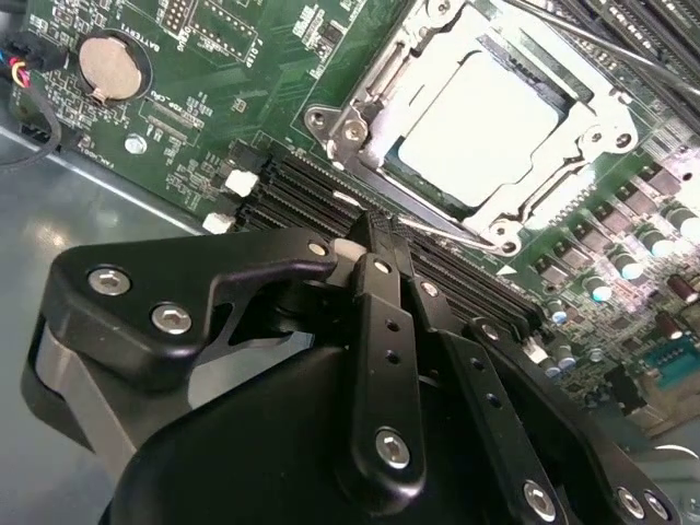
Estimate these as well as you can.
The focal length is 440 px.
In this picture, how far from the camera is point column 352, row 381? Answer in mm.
75

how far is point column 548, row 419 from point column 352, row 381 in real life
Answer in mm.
51

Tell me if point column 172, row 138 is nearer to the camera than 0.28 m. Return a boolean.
true

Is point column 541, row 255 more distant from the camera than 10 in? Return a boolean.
false

